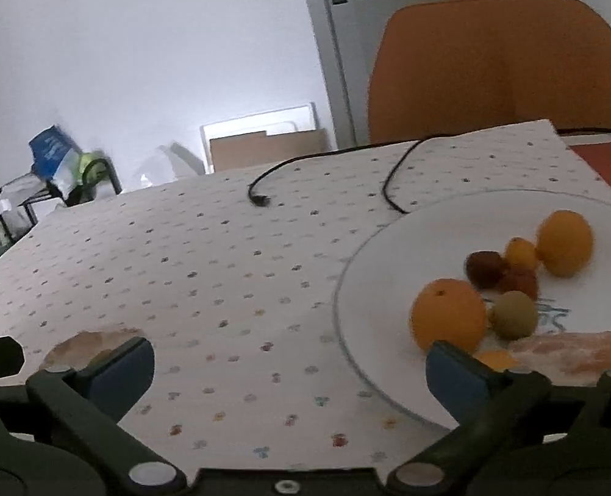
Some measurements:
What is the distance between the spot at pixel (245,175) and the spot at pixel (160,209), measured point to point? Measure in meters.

0.109

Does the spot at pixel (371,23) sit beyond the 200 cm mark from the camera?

no

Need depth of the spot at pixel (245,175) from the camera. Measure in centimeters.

53.5

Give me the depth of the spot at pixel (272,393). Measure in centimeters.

23.6

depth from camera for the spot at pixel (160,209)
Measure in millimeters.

506

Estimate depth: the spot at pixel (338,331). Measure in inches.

8.4

